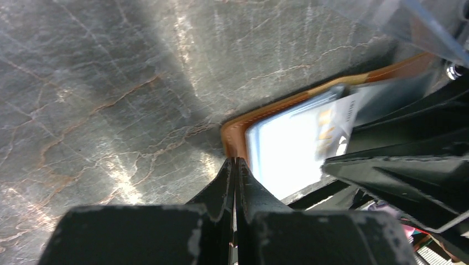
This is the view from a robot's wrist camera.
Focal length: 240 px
Seen from the wrist camera, the brown card holder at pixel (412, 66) is offset from the fingertips by 5.5 in right.
Along the gripper's pointing direction, the brown card holder lies ahead of the fingertips by 3.1 in.
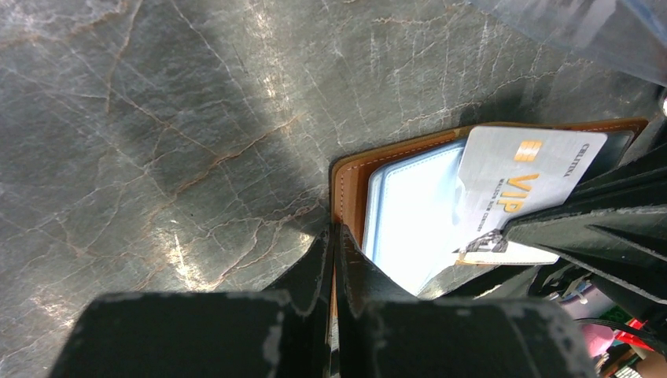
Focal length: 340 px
Seen from the wrist camera, the pale credit card is offset from the fingertips by 3.3 in right.
Along the gripper's pointing direction, the pale credit card lies ahead of the fingertips by 0.9 in.
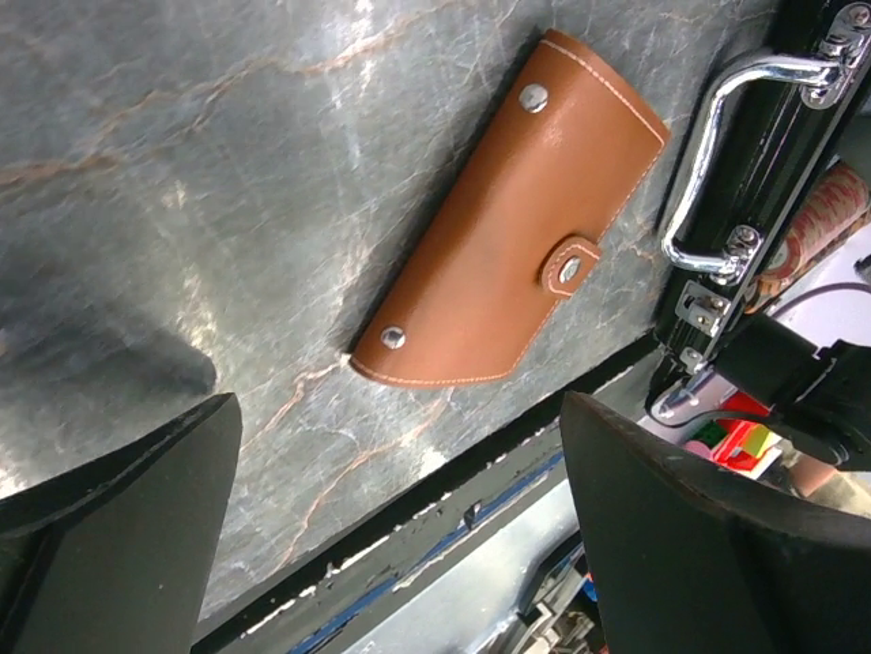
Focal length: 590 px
Seen from the wrist camera, the brown leather card holder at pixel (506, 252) is offset from the fingertips by 1.2 in right.
Along the gripper's pointing direction, the brown leather card holder lies ahead of the fingertips by 1.8 in.
